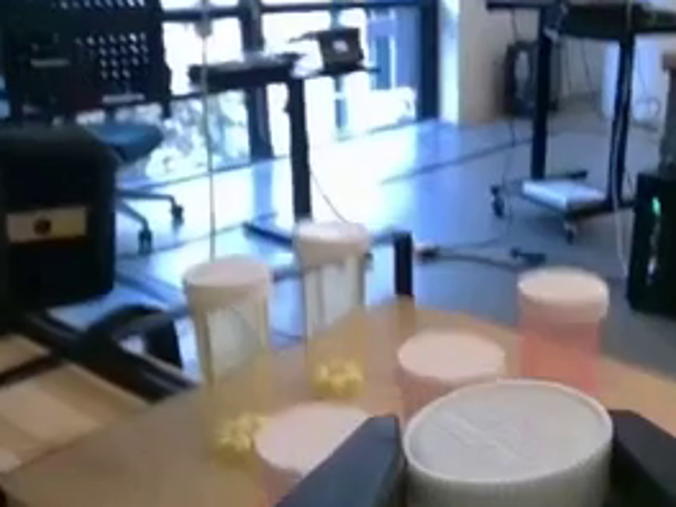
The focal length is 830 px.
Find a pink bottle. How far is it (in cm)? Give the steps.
Position in the image: (559, 293)
Opposite edges: (521, 331), (600, 331)
Size in pixels = 600 - 521 = 79 px
Physical size ≈ 2.3 cm
Depth = focal length × physical size / size in pixels = 830 × 2.3 / 79 = 24.2 cm
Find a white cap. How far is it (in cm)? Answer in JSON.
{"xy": [508, 441], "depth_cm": 9.7}
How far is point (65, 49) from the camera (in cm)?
216.9
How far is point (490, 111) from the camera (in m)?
5.312
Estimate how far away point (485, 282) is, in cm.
307.3
